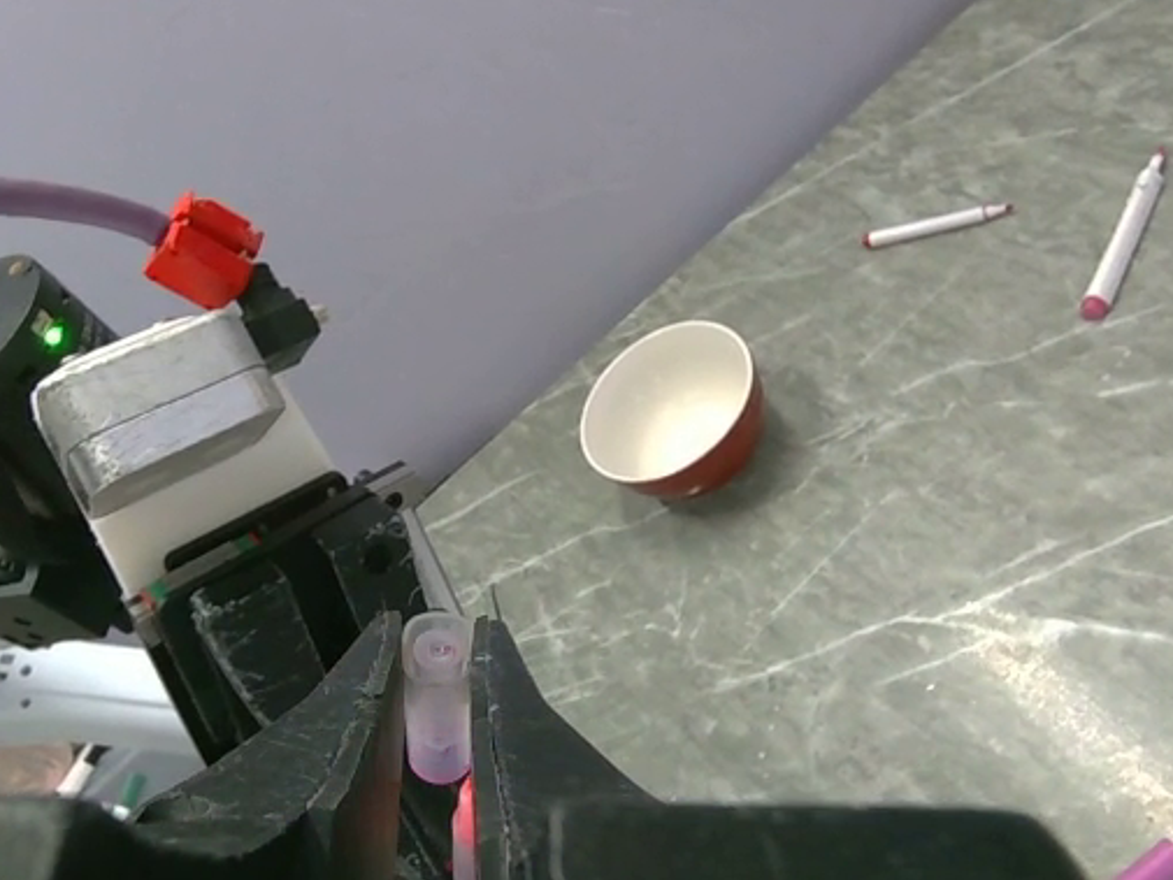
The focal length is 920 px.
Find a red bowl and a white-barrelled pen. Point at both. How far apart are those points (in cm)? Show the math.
Red bowl: at (672, 416), depth: about 59.7 cm
White-barrelled pen: at (976, 217), depth: about 55.2 cm
Offset in the image plane: about 21.2 cm
Depth offset = 59.7 - 55.2 = 4.5 cm
Distance = sqrt(offset in the image plane^2 + depth offset^2) = sqrt(21.2^2 + 4.5^2) = 21.7 cm
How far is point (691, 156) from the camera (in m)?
0.687
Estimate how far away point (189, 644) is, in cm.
21.1
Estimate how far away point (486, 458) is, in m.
0.735
